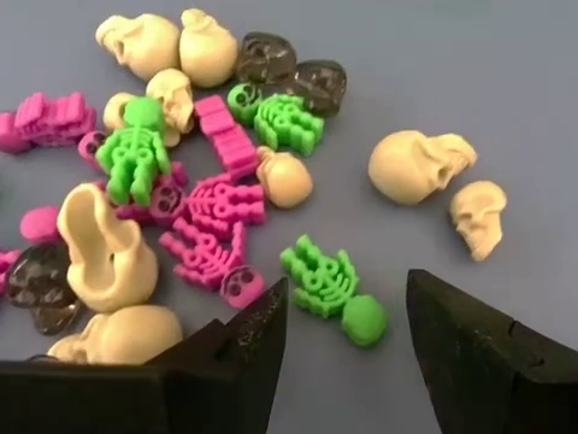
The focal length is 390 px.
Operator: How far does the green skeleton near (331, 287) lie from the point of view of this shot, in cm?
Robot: about 11 centimeters
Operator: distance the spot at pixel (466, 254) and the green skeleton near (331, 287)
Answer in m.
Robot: about 0.05 meters
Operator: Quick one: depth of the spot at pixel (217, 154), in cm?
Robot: about 13 centimeters
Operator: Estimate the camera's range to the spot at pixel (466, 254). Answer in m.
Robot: about 0.12 meters
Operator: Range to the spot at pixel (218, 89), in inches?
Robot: about 6 inches
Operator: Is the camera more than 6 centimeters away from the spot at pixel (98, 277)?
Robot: yes
